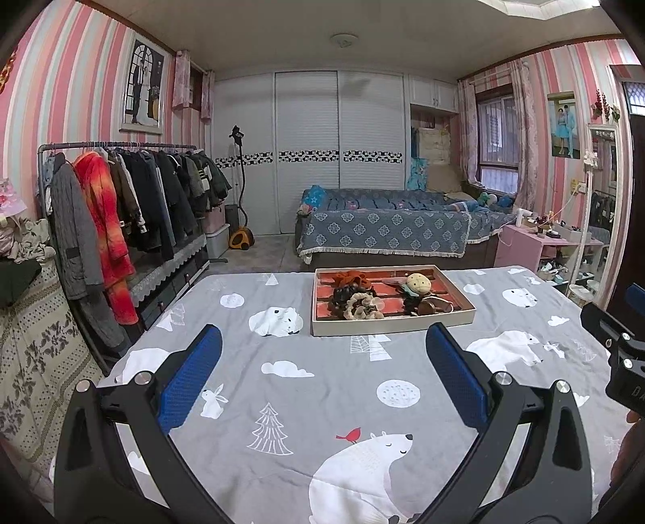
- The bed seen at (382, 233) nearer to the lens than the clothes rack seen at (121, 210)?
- No
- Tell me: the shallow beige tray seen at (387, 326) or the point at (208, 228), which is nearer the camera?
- The shallow beige tray seen at (387, 326)
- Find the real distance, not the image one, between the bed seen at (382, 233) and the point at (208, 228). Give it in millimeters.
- 2065 mm
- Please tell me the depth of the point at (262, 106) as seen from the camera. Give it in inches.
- 123.9 in
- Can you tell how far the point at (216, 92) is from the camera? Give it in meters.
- 2.985 m
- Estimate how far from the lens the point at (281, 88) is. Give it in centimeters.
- 305.5 cm
